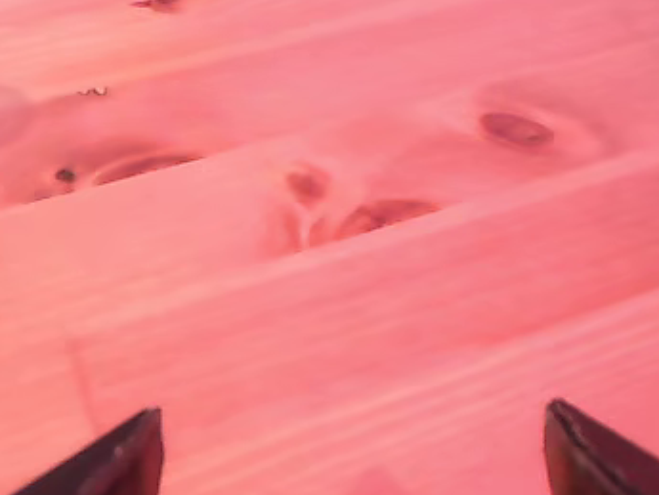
Seen from the camera, the point at (69, 31) lies at a depth of 29.6 cm.
The front-to-back separation from the point at (176, 402) back to the point at (104, 77) is 8.5 cm.
Looking through the camera, the point at (6, 279) is about 21.7 cm away.
The point at (176, 329) appears at a camera distance of 20.7 cm.
The point at (356, 92) has a depth from the camera of 27.4 cm.
Relative to the camera, the point at (193, 272) sits at a depth of 22.0 cm.
